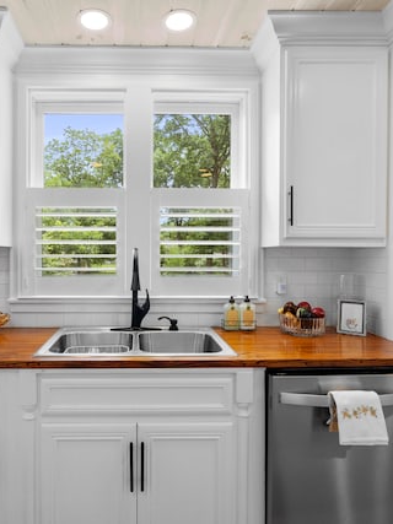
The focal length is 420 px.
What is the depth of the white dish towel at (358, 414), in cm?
164.4
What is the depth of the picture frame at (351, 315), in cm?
219.5
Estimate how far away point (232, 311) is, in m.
2.304
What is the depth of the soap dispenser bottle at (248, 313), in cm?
228.7
